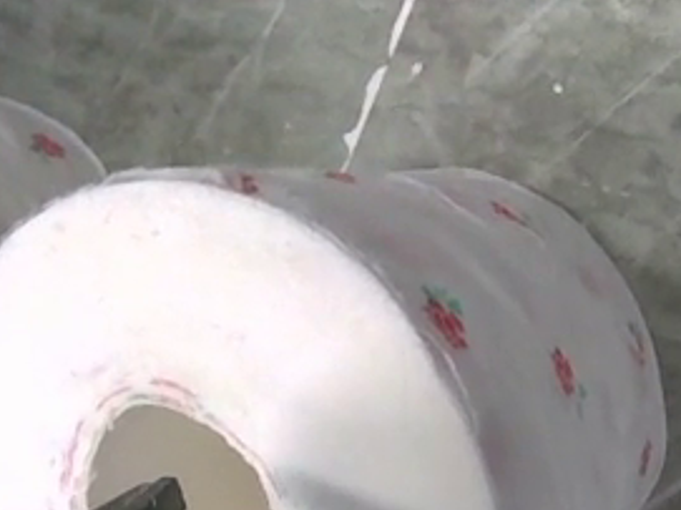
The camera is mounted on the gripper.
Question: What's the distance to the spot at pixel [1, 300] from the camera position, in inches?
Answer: Around 7.4 in.

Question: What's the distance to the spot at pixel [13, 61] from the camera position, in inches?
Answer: Around 13.1 in.

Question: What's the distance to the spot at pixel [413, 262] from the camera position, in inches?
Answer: Around 6.8 in.

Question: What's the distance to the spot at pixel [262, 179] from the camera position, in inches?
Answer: Around 7.0 in.

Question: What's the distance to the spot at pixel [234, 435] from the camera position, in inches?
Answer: Around 6.6 in.

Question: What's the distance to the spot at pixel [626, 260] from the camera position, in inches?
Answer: Around 10.0 in.

